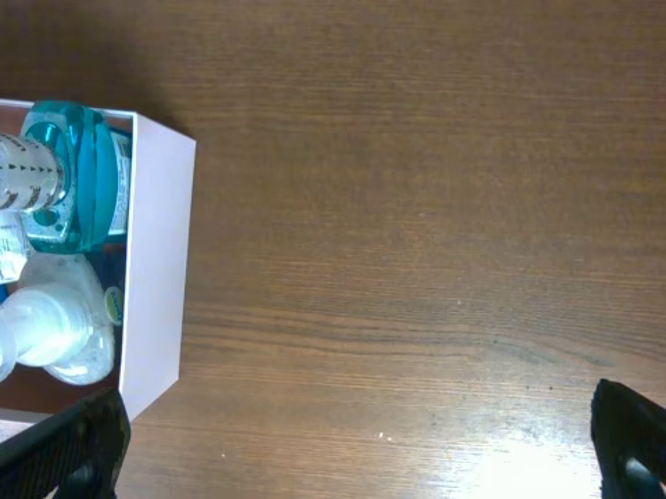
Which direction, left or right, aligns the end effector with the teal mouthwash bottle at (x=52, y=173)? left
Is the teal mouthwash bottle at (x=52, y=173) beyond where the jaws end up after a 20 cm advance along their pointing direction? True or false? false
